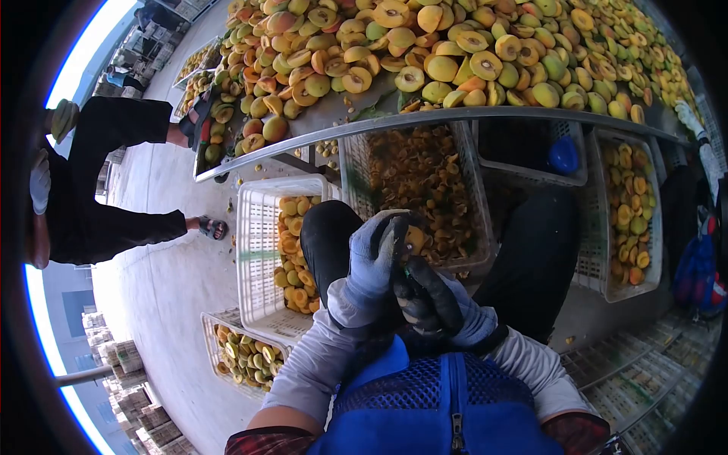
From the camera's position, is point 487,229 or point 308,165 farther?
point 308,165

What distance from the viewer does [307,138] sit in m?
0.437

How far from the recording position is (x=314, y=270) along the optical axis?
0.432 m

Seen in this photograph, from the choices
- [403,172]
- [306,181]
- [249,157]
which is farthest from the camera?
[403,172]

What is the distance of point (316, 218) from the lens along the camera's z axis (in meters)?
0.426

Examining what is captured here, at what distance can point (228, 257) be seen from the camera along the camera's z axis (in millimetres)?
1095

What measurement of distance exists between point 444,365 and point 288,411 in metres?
0.199

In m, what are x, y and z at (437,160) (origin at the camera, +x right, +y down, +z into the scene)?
(0.199, -0.248, 0.766)

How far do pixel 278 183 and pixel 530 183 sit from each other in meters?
0.794

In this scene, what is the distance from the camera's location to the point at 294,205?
0.866 m

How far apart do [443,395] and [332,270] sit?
0.950 feet

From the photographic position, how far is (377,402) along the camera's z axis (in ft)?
0.665

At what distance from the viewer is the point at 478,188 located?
0.523 meters

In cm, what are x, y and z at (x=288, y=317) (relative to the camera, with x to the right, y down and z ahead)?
(-36.8, 34.7, 84.3)

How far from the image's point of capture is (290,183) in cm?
69.0

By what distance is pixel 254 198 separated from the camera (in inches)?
30.54

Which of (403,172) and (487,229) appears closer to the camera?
(487,229)

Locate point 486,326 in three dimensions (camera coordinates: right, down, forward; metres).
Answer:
(0.133, 0.119, 0.254)

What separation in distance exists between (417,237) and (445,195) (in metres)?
0.432

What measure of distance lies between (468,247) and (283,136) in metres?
0.614

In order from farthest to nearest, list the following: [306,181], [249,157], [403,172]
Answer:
1. [403,172]
2. [306,181]
3. [249,157]

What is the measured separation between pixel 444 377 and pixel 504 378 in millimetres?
75
